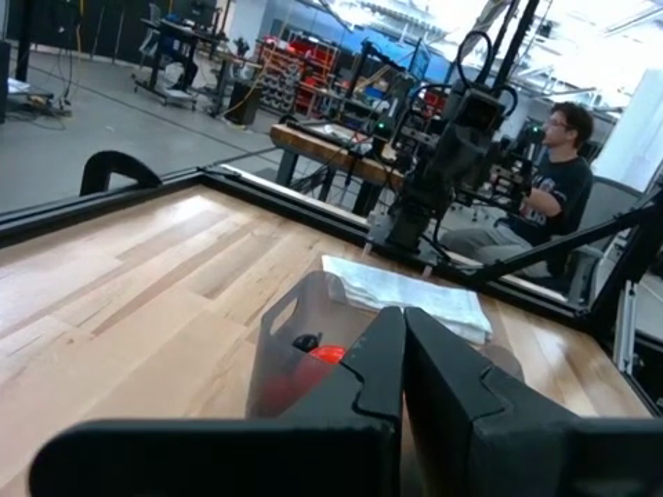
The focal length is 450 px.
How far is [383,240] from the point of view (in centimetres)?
75.2

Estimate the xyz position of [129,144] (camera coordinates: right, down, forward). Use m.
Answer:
(-1.717, -0.889, 3.970)

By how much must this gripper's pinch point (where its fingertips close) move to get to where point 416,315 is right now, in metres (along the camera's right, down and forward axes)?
(0.000, -0.005, -0.009)

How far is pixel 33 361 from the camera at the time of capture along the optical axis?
320 mm

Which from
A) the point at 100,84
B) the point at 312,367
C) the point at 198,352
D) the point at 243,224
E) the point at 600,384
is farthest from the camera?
the point at 100,84

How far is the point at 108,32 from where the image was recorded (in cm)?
510.8

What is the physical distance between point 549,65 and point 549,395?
4930 mm

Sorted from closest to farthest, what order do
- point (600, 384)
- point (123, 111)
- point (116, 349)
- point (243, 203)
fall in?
point (116, 349)
point (600, 384)
point (243, 203)
point (123, 111)

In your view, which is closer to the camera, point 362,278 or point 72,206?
point 72,206

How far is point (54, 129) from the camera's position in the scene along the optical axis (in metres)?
3.71

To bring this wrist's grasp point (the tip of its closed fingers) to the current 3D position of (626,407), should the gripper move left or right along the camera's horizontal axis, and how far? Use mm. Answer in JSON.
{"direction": "right", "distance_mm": 349}

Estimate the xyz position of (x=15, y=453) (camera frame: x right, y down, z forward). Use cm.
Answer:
(-17.2, 11.2, 25.7)

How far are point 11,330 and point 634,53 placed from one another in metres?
5.44

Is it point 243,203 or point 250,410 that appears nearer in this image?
point 250,410

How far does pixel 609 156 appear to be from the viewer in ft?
13.99

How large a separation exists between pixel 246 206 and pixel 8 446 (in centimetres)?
53.1

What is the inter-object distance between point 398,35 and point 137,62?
10.003 feet

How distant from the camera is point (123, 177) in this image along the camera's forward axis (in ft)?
2.32

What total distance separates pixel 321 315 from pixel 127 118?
195.43 inches

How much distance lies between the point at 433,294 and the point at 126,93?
19.679 feet

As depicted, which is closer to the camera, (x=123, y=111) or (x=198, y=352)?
(x=198, y=352)

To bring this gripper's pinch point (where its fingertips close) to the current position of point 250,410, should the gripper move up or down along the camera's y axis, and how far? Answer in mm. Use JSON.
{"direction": "down", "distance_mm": 92}

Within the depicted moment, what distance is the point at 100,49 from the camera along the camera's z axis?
5125 mm

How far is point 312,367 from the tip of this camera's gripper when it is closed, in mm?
186

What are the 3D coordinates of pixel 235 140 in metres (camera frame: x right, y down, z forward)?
(-1.069, -1.220, 5.159)

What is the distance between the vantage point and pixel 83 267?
442 millimetres

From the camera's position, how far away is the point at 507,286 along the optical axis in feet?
2.53
